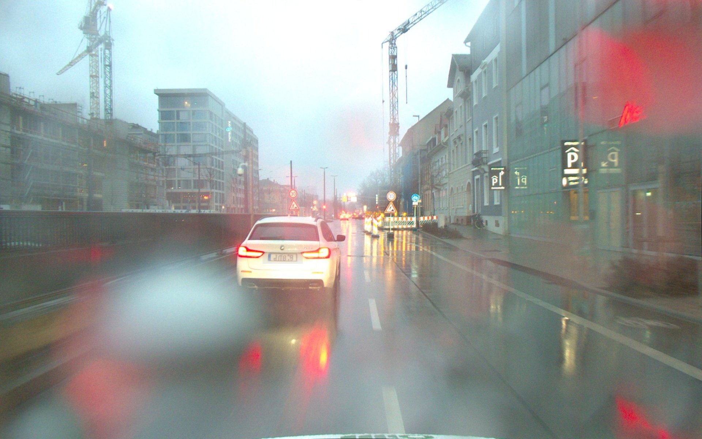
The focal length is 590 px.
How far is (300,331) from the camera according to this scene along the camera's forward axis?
9441 mm

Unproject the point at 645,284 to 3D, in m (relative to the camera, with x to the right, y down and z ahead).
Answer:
(5.73, 1.29, 11.72)

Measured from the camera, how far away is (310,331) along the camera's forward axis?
31.1 ft

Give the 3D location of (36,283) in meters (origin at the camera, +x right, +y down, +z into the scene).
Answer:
(-3.31, 0.66, 6.08)

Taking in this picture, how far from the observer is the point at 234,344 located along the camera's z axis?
944cm

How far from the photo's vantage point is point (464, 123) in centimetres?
5397

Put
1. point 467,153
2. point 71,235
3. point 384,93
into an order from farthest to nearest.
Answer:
1. point 467,153
2. point 384,93
3. point 71,235

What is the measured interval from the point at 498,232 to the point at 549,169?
10055mm

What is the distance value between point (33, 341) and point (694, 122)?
41.8ft

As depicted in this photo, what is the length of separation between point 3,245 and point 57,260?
1087 millimetres

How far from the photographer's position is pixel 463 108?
53724 mm

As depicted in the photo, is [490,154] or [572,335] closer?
[572,335]

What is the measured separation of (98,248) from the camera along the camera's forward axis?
25.0 ft

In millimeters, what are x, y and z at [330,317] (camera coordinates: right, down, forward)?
(-420, 1548, 9468)

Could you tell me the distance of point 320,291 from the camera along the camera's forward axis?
9.56 m

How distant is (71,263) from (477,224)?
40679 mm

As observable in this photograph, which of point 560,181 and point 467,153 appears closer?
point 560,181

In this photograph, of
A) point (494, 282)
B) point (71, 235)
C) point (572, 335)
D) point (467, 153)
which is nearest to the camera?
point (71, 235)

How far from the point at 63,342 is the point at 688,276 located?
11.2 metres

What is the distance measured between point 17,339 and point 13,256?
80 centimetres

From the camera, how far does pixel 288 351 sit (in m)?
9.34

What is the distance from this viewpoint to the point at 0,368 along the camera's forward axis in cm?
508

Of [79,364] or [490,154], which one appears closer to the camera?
[79,364]
